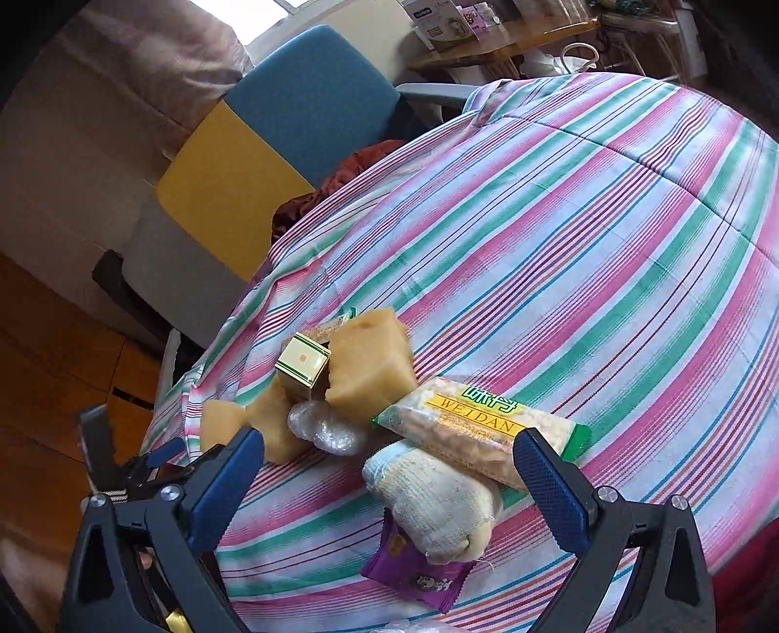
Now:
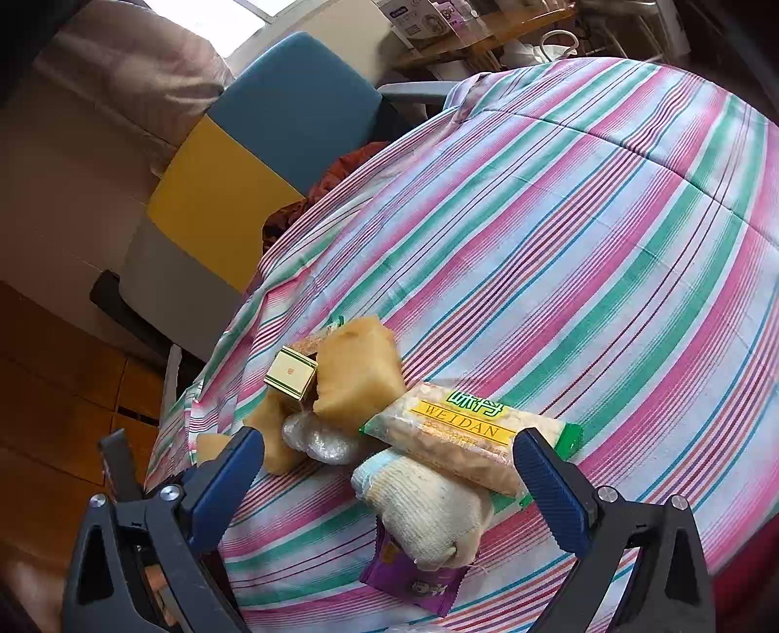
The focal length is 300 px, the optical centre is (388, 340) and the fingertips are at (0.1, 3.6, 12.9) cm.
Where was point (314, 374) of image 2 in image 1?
[326, 362]
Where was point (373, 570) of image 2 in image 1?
[377, 563]
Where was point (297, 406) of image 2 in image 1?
[305, 395]
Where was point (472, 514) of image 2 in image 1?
[485, 507]
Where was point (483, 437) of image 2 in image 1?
[499, 431]
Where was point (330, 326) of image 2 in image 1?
[341, 317]
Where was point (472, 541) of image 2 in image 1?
[484, 534]
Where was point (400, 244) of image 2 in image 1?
[416, 241]
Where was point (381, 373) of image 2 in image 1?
[396, 365]
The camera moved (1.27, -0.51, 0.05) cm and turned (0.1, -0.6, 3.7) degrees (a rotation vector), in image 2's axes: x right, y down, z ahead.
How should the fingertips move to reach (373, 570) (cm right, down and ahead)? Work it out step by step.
In image 1: (377, 563)
Lens distortion: too large to triangulate
Depth ≈ 13.6 cm
Right of the camera ≈ -0.8 cm
Down from the camera ≈ 13.4 cm
From the fingertips = (right, down, depth) - fingertips = (-0.8, 13.4, 13.6) - (0.1, 3.6, 12.9) = (-0.9, 9.8, 0.7) cm
Between the fingers? no
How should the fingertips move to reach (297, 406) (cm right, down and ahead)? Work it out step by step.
In image 1: (305, 395)
Lens distortion: too large to triangulate
Depth ≈ 23.5 cm
Right of the camera ≈ -7.4 cm
Down from the camera ≈ 5.5 cm
From the fingertips = (right, down, depth) - fingertips = (-7.4, 5.5, 23.5) - (0.1, 3.6, 12.9) = (-7.5, 1.9, 10.6) cm
Between the fingers? no
